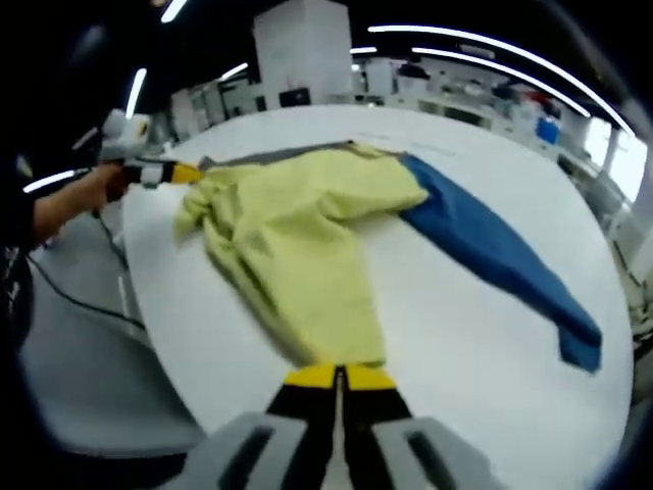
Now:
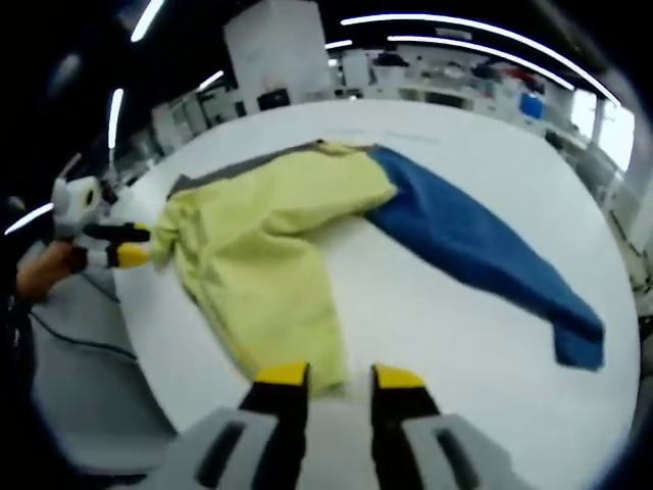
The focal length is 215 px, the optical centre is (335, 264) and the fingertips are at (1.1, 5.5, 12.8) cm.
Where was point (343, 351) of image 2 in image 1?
[381, 333]
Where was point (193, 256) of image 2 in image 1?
[227, 230]
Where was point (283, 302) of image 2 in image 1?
[325, 281]
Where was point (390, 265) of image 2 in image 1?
[422, 259]
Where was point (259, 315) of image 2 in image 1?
[302, 290]
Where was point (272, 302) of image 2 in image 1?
[313, 278]
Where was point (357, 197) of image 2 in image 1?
[394, 196]
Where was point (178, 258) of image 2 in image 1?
[207, 232]
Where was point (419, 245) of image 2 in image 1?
[447, 245]
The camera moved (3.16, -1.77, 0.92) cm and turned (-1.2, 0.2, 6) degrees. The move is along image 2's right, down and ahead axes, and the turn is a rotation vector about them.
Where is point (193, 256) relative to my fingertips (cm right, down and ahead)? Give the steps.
Same point in image 1: (227, 230)
Lens distortion: too large to triangulate
Depth by eye ≈ 20.3 cm
Right of the camera ≈ -15.9 cm
Down from the camera ≈ -0.9 cm
Offset = (right, down, depth) - fingertips = (-15.9, -0.9, 20.3) - (1.1, 5.5, 12.8) = (-17.0, -6.4, 7.5) cm
Would the fingertips close on that exact spot? no
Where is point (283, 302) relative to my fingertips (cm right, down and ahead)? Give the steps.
Same point in image 1: (325, 281)
Lens distortion: small
With the camera's turn undone = (325, 281) rotated by (1.2, -0.2, -6) degrees = (326, 277)
Disparity in x = 326 - 283 = 43 px
Pixels from centre = 326 - 335 = -9 px
Depth = (focal length * move right - pixels from centre * move ahead) / disparity = (215 * 3.16 - (-9) * 0.92) / 43 = (679.4 - (-8.28)) / 43 = 687.68 / 43 = 16.0 cm
Right of the camera = (x - centre x) * depth / focal length = (283 - 335) * 16.0 / 215 = -3.9 cm
Down from the camera = (y - centre y) * depth / focal length = (302 - 264) * 16.0 / 215 = 2.8 cm
Offset = (right, down, depth) - fingertips = (-3.9, 2.8, 16.0) - (1.1, 5.5, 12.8) = (-5.0, -2.7, 3.2) cm
Would the fingertips close on that exact spot? no
